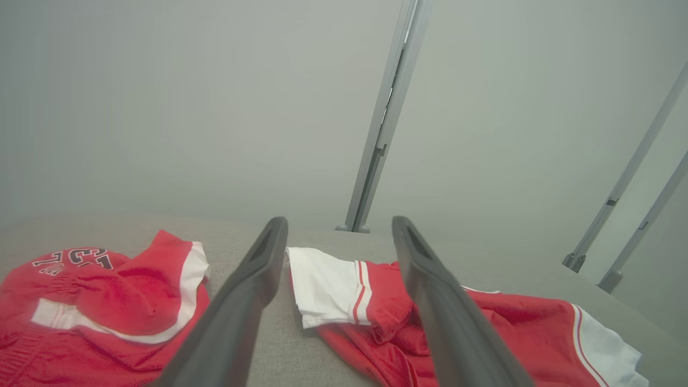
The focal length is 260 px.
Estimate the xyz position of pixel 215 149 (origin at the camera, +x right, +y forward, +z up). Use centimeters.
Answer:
(-30.4, 62.1, 13.5)

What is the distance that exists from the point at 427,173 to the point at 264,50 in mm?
532

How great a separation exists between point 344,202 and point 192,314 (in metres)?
0.567

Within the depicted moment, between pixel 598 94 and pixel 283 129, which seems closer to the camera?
pixel 283 129

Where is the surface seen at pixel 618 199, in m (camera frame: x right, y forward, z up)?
(1.052, 0.966, 0.030)

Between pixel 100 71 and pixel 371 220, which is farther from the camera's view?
pixel 371 220

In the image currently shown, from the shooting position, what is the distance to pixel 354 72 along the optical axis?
62.4 centimetres

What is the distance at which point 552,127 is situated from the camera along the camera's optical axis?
0.806m

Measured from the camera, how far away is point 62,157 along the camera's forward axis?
549 millimetres

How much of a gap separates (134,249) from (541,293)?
0.623m

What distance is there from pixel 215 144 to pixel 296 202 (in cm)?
24.5

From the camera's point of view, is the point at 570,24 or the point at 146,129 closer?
the point at 146,129

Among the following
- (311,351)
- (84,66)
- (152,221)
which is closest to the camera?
(311,351)

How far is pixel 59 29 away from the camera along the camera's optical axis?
1.498ft

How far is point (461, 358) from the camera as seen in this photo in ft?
0.183

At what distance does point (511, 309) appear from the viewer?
315 millimetres

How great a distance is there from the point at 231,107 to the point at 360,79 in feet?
1.008

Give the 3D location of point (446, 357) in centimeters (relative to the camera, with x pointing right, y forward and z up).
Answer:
(2.4, 6.0, -3.5)

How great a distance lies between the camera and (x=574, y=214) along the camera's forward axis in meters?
0.982

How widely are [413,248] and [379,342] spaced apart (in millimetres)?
179

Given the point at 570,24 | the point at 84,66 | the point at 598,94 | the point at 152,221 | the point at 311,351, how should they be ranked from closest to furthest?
the point at 311,351
the point at 152,221
the point at 84,66
the point at 570,24
the point at 598,94

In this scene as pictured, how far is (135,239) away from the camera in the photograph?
0.332 m

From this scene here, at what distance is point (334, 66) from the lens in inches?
23.97
